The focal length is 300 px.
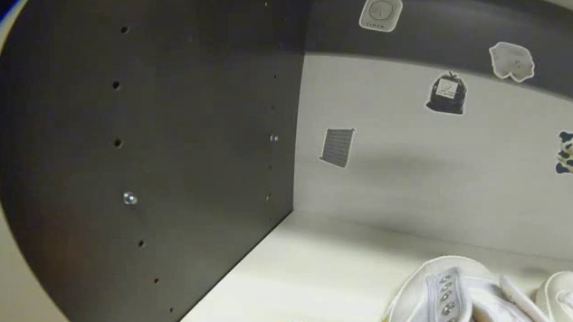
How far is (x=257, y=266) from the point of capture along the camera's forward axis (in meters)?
0.252

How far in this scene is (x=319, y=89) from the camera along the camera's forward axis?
29.5 cm

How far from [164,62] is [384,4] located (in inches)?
8.35

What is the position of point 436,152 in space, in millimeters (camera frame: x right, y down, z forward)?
(146, -13, 257)

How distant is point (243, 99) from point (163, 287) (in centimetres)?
16.3

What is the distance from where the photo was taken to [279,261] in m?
0.260

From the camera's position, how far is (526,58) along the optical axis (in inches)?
7.30

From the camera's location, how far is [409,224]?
294mm

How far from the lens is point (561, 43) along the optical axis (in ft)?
0.524

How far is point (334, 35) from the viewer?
0.269m

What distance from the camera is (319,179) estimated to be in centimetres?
32.7

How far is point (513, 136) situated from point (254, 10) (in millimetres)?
264

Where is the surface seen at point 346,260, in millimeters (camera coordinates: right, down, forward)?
(54, 109, 259)

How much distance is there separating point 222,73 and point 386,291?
0.233 m

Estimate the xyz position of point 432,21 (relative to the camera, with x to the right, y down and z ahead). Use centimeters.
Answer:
(12.3, -15.7, 22.1)

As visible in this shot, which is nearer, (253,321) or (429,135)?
(253,321)

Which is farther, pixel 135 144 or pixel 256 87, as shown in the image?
pixel 256 87

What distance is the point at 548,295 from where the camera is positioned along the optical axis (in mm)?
128

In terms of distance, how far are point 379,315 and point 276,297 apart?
0.278 ft

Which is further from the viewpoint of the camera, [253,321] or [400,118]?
[400,118]

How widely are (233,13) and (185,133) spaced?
0.099 m
